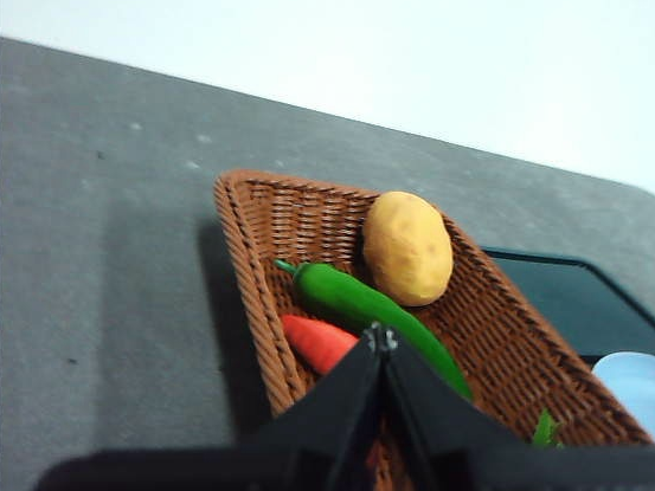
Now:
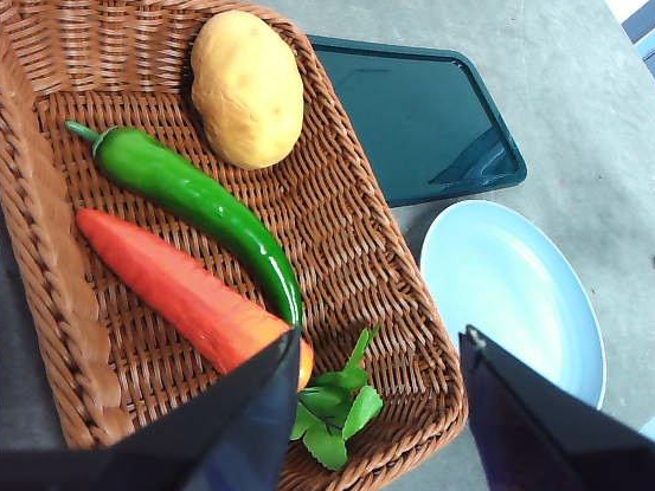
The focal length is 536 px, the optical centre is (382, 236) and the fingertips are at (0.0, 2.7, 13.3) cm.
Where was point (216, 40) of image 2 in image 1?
[381, 206]
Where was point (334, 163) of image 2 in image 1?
[486, 295]
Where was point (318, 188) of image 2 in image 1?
[473, 320]
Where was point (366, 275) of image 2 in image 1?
[536, 384]
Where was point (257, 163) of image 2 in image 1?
[418, 292]
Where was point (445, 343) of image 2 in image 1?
[642, 431]
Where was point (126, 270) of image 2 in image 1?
[316, 353]
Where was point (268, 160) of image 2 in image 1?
[427, 289]
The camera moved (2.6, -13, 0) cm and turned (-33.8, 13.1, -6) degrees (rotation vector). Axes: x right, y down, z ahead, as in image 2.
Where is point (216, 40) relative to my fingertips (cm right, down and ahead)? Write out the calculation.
Same point in image 1: (381, 206)
Lens distortion: small
Without the rotation = (381, 206) rotated by (33.8, -13.1, 6) degrees = (260, -184)
Disparity in y = -184 - 40 = -224 px
Pixels from centre = -184 - 236 = -420 px
Depth = (focal length * move down - pixels from centre * move ahead) / disparity = (536 * (-13) - (-420) * 0) / (-224) = (-6968 - 0) / (-224) = -6968 / (-224) = 31.1 cm
Right of the camera ≈ -9.5 cm
Down from the camera ≈ -11.3 cm
Offset = (right, down, depth) - fingertips = (-9.5, -11.3, 31.1) - (0.0, 2.7, 13.3) = (-9.5, -14.0, 17.8) cm
Would closing now pinch that exact spot? no
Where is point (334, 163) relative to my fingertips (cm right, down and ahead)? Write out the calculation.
Same point in image 1: (486, 295)
Lens distortion: small
Without the rotation = (486, 295) rotated by (33.8, -13.1, 6) degrees = (374, -37)
Disparity in y = -37 - 163 = -200 px
Pixels from centre = -37 - 236 = -273 px
Depth = (focal length * move down - pixels from centre * move ahead) / disparity = (536 * (-13) - (-273) * 0) / (-200) = (-6968 - 0) / (-200) = -6968 / (-200) = 34.8 cm
Right of the camera = (x - centre x) * depth / focal length = (334 - 382) * 34.8 / 536 = -3.1 cm
Down from the camera = (y - centre y) * depth / focal length = (163 - 236) * 34.8 / 536 = -4.7 cm
Offset = (right, down, depth) - fingertips = (-3.1, -4.7, 34.8) - (0.0, 2.7, 13.3) = (-3.1, -7.4, 21.5) cm
Would closing now pinch that exact spot? no
